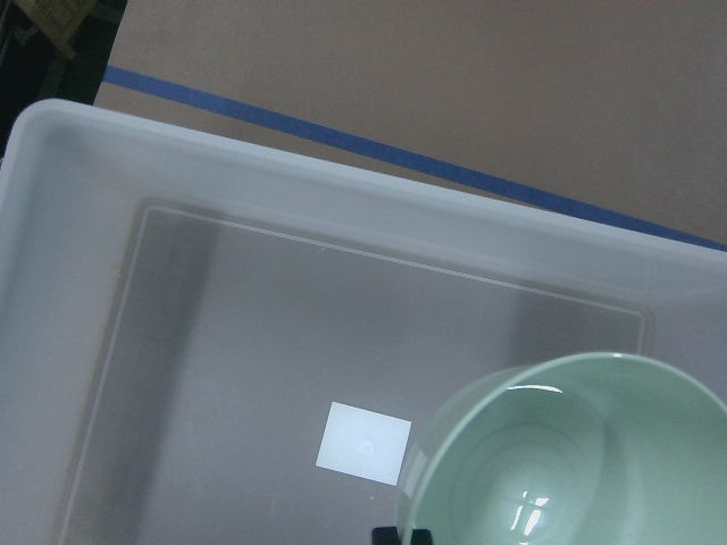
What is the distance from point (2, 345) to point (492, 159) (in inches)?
10.20

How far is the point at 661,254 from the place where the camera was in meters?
0.21

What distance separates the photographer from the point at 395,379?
29.4 cm

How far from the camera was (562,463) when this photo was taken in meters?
0.23

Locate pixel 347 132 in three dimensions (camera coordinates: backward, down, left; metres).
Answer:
(-0.305, -0.083, 0.010)

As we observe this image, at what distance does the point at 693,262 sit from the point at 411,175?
5.91 inches

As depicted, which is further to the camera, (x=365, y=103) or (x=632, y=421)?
(x=365, y=103)

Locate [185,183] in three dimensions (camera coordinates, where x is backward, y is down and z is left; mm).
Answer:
(-267, -47, 90)

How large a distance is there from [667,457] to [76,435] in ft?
0.92

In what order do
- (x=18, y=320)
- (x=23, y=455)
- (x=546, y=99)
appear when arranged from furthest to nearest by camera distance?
(x=546, y=99) → (x=23, y=455) → (x=18, y=320)

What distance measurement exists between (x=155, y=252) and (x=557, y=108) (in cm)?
24.8

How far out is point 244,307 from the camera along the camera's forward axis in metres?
0.29

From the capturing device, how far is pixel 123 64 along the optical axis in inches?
11.68

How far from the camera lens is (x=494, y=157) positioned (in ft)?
1.02

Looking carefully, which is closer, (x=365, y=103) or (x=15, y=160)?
(x=15, y=160)

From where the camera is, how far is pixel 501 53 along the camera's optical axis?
317 mm

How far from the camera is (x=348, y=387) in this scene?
0.29 m

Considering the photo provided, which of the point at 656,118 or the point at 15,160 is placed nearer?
the point at 15,160

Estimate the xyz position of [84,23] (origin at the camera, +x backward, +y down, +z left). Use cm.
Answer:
(-113.6, -54.6, 60.3)

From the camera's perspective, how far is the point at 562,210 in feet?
1.02

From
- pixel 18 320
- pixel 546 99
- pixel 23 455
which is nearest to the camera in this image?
pixel 18 320

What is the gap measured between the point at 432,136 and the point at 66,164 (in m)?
0.19

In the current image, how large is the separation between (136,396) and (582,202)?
0.27 m
